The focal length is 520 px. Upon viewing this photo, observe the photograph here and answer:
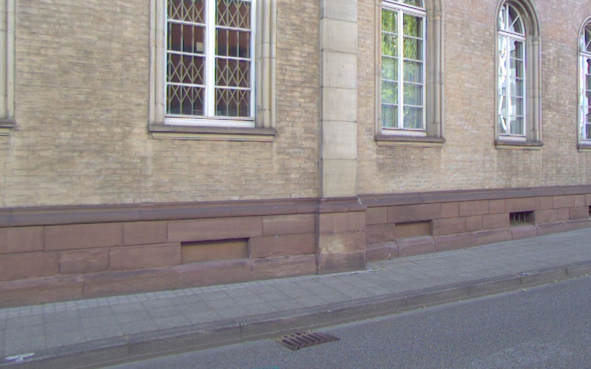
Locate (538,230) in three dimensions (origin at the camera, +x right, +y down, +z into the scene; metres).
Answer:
(4.77, 0.87, 10.11)

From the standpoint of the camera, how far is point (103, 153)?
5.83 m

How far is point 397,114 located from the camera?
8.34m

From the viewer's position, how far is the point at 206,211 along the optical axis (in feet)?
20.6

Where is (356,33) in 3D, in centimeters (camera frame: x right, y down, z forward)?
(90, -213, 754)

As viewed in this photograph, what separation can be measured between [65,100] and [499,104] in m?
7.86

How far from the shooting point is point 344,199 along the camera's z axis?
7044 millimetres

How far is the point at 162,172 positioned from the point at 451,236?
4984 millimetres

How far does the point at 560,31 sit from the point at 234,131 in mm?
8151

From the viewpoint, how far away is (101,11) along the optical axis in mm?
5687

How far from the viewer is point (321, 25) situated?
6.78 m

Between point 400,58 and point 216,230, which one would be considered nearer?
point 216,230

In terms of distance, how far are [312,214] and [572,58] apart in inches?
307

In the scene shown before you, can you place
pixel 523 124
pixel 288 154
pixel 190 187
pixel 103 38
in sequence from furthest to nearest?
pixel 523 124 → pixel 288 154 → pixel 190 187 → pixel 103 38

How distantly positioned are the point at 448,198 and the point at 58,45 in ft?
20.2

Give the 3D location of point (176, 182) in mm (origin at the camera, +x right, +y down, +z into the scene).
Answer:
(-1367, -28, 6180)

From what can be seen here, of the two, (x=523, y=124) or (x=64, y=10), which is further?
(x=523, y=124)

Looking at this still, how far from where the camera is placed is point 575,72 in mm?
11020

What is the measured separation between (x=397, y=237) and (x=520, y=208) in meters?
3.61

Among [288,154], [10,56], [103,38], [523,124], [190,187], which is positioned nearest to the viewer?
[10,56]

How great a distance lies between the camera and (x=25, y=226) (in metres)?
5.49

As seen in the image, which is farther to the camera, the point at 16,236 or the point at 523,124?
the point at 523,124

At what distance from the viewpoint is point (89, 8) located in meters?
5.67
